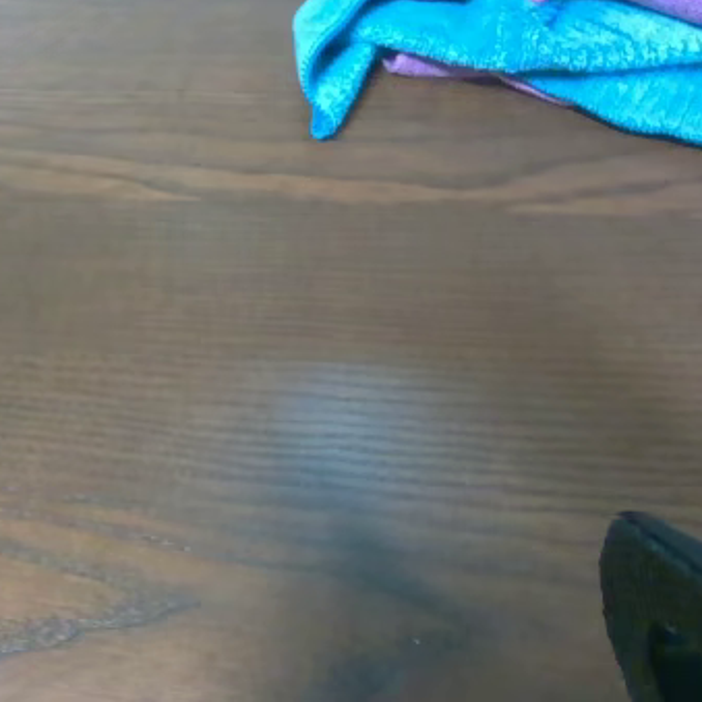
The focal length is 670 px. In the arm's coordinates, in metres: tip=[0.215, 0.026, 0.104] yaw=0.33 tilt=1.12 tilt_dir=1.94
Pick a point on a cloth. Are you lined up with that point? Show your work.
Cloth: at (665, 77)
Going straight down, the gripper lands: below the picture
Error right in the picture: about 0.185 m
Error up in the picture: about 0.264 m
Picture right, in the arm's axes = (cos(yaw), sin(yaw)) = (cos(0.33), sin(0.33)) = (0.946, 0.324)
Picture up, in the arm's axes = (-sin(yaw), cos(yaw)) = (-0.324, 0.946)
Move = error right * picture right + error up * picture up = 0.185 * (0.946, 0.324) + 0.264 * (-0.324, 0.946) = (0.089, 0.310) m
New position = tip + move = (0.215, 0.026) + (0.089, 0.310) = (0.304, 0.336) m
Length of the move = sqrt(0.089^2 + 0.310^2) = 0.323 m
Lined up (within 0.02 m)? 0.323 >= 0.02, so no
